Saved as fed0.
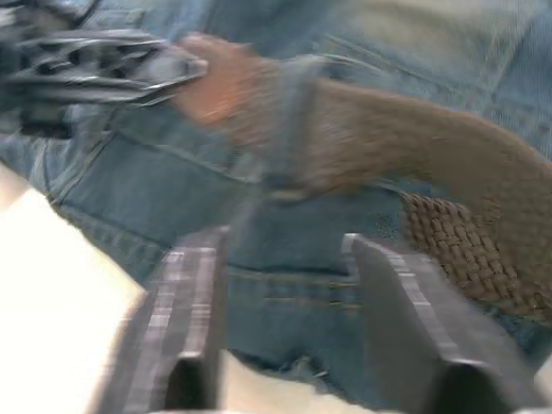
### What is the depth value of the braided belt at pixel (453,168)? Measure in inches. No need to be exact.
5

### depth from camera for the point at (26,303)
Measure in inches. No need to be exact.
9

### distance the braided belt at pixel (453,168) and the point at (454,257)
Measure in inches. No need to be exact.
1

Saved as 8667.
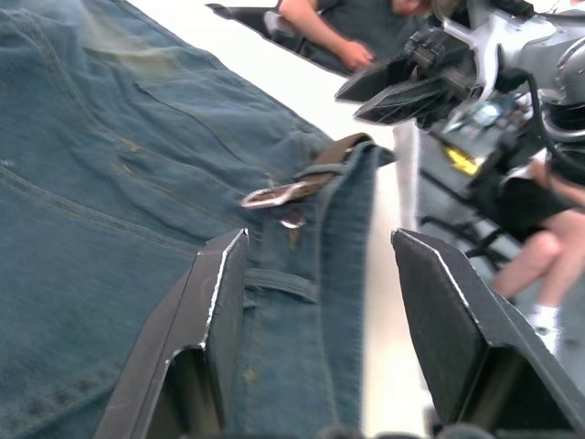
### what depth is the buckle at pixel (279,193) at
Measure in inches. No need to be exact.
11

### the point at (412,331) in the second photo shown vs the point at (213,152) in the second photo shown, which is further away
point at (213,152) in the second photo shown

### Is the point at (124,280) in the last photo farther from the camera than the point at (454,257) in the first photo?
Yes

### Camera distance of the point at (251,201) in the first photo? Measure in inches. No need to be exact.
8

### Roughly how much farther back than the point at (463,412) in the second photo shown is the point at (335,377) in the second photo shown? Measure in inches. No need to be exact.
5

